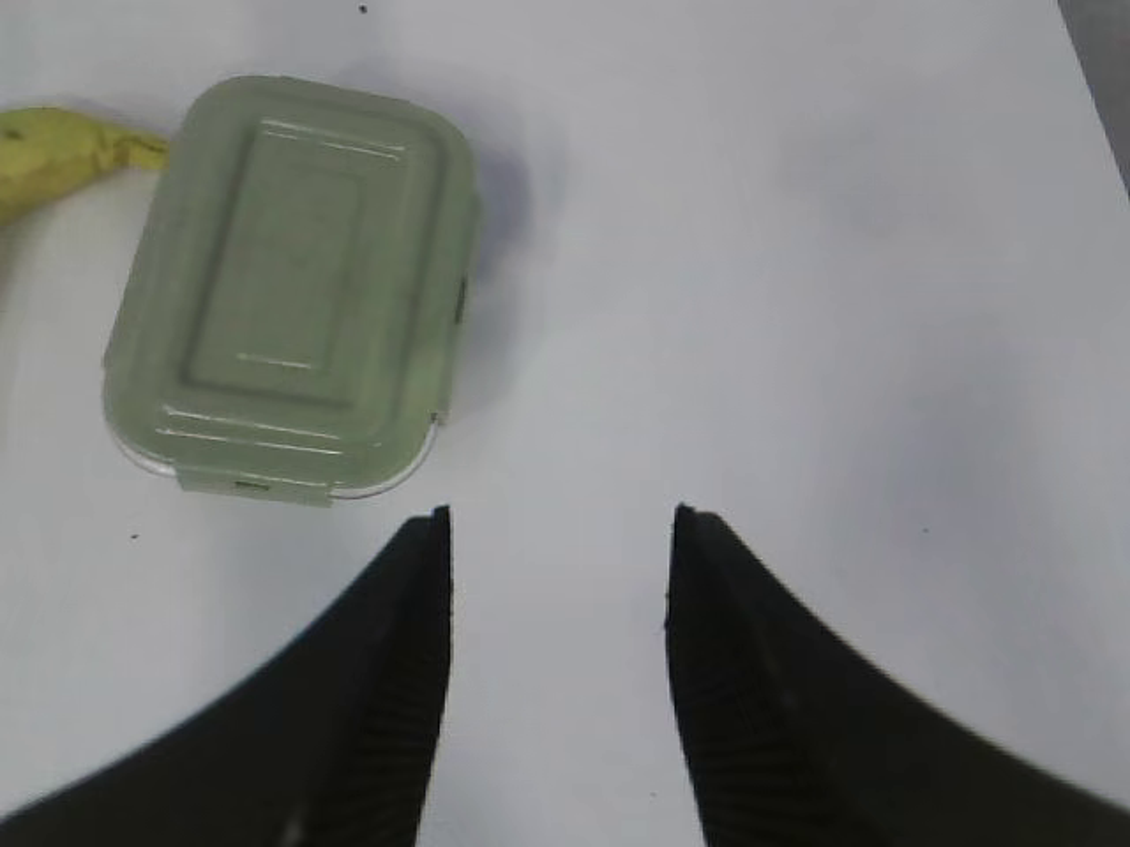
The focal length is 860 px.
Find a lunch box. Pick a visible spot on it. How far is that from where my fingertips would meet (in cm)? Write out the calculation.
Where the fingertips would meet: at (560, 573), depth ≈ 12.1 cm
Lunch box: at (290, 283), depth ≈ 27.8 cm
Ahead = object depth − fingertip depth = 27.8 − 12.1 = 15.7 cm
Right of the fingertips ≈ -8.8 cm
Down from the fingertips ≈ -6.0 cm
Distance = √(ahead² + right² + down²) = √(15.7² + (-8.8)² + (-6.0)²) = 19.0 cm
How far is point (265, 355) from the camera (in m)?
0.270
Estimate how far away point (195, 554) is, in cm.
30.7
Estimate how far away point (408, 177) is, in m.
0.295
